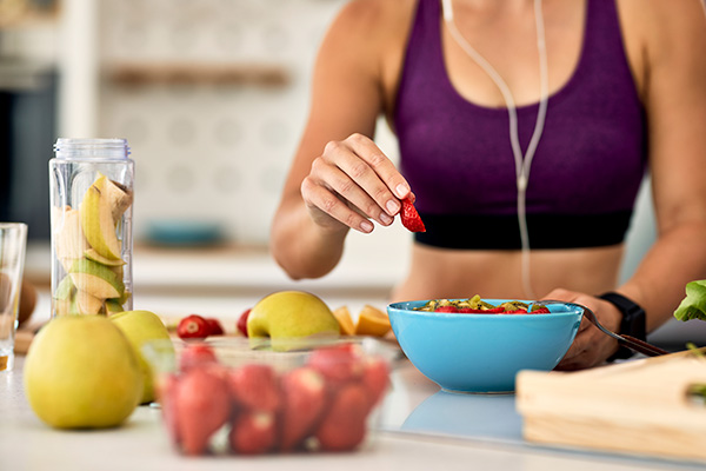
The depth of the blue bowl at (481, 344) is 1057mm.
Taking depth into account, the red strawberry at (300, 405) and the plastic container of strawberries at (270, 393) are 21mm apart.
Along the camera's viewing axis, the plastic container of strawberries at (270, 393) is 861mm out.
The distance between the camera and the green apple at (82, 373) comes out to 935mm.
The depth at the red strawberry at (300, 405) is 866mm.
